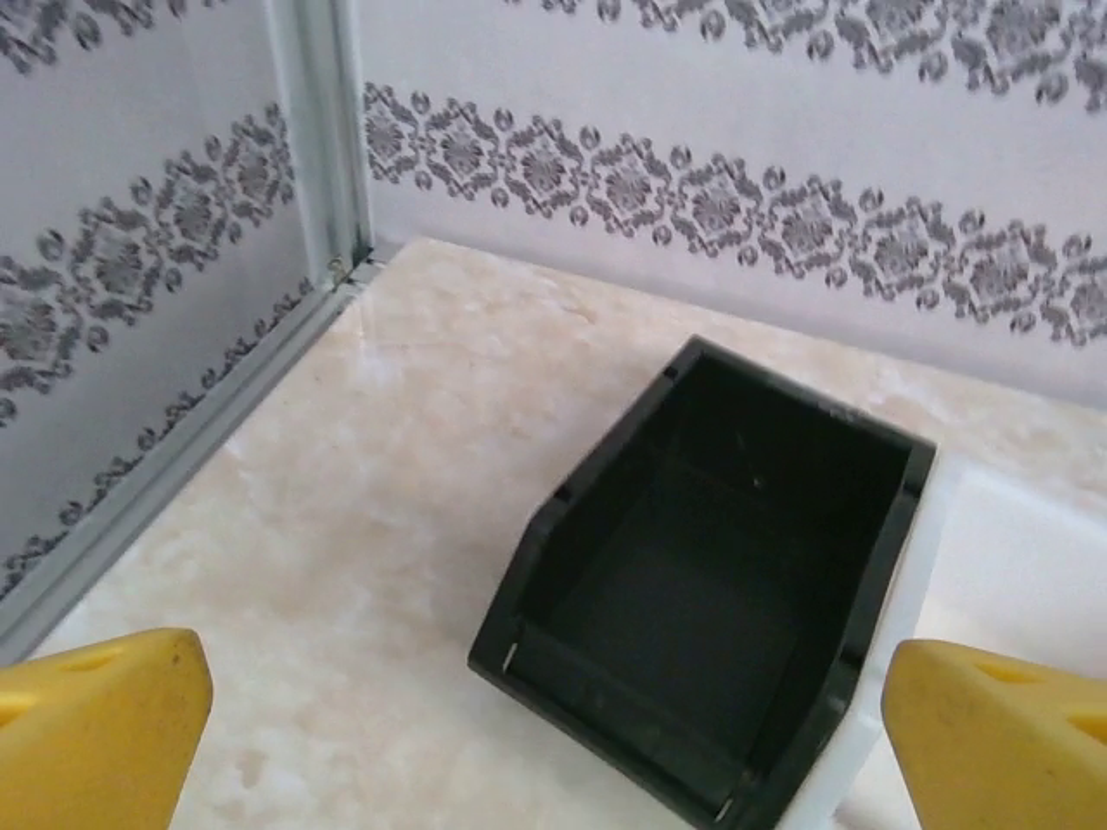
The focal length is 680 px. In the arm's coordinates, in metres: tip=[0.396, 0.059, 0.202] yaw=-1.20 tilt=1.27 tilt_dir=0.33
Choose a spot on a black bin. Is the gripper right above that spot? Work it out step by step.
Black bin: pixel (682, 614)
Where the gripper would land: below the picture
Offset right in the picture ≈ 0.085 m
Offset up in the picture ≈ 0.122 m
Picture right, in the arm's axes = (cos(yaw), sin(yaw)) = (cos(-1.20), sin(-1.20)) = (0.362, -0.932)
Picture up, in the arm's axes = (-sin(yaw), cos(yaw)) = (0.932, 0.362)
Move = offset right × picture right + offset up × picture up = 0.085 × (0.362, -0.932) + 0.122 × (0.932, 0.362) = (0.144, -0.035) m
New position = tip + move = (0.396, 0.059) + (0.144, -0.035) = (0.540, 0.024) m
Distance to move = √(0.144² + (-0.035)²) = 0.148 m
Lined up (within 0.02 m)? 0.148 ≥ 0.02, so no
